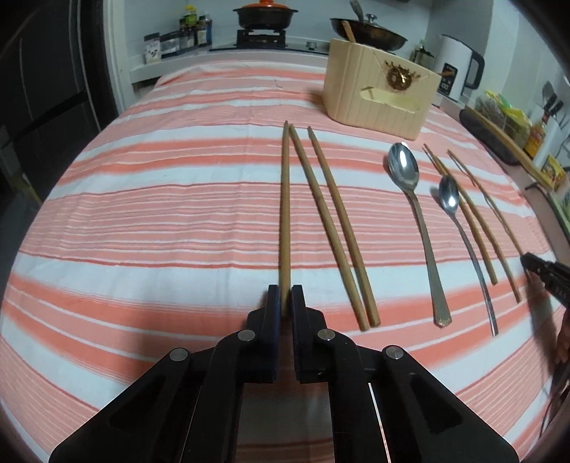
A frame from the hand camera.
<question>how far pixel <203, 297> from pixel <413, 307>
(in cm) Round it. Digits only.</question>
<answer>14</answer>
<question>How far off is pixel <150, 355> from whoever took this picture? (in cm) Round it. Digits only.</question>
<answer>10</answer>
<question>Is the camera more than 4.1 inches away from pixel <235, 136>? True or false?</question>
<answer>true</answer>
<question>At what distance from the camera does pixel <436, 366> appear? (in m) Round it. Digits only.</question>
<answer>0.10</answer>
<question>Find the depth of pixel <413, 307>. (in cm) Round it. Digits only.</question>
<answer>13</answer>
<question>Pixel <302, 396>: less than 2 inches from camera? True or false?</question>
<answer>false</answer>
